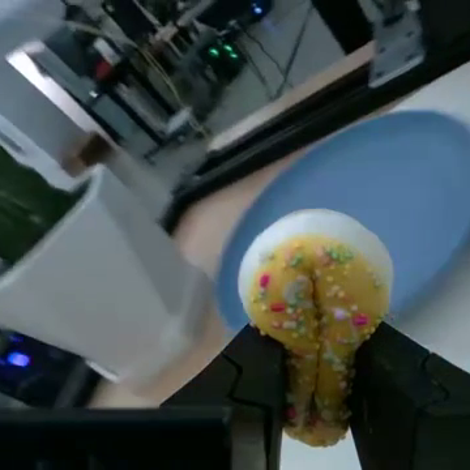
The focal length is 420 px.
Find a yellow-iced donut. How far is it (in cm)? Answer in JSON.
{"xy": [313, 276], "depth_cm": 7.9}
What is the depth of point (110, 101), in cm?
414.1
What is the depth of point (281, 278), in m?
0.08
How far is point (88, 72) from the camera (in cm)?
388.2
